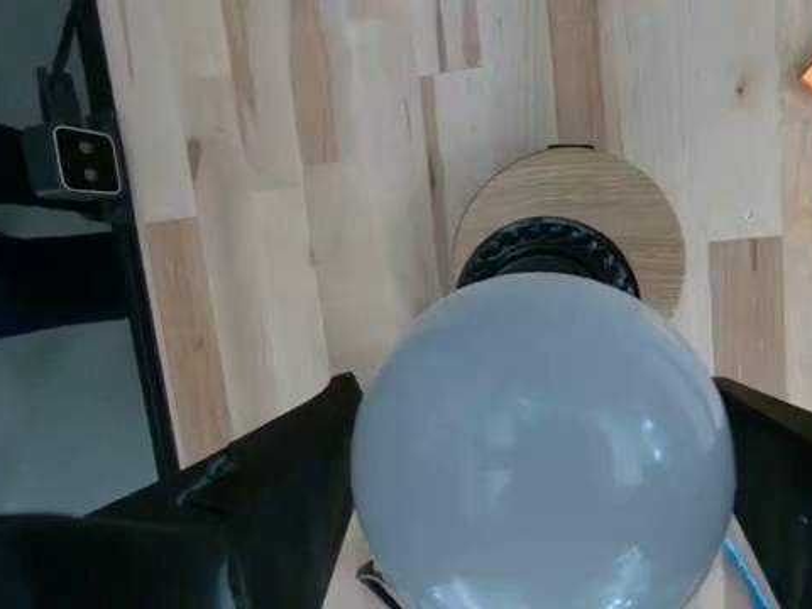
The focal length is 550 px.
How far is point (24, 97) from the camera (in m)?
1.276
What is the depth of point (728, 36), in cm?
32.4
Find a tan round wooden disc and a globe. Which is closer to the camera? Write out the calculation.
Tan round wooden disc: at (647, 213), depth ≈ 31.6 cm
Globe: at (540, 430), depth ≈ 7.8 cm
Comparison: 7.8 < 31.6
Closer: globe
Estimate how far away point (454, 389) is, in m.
0.081
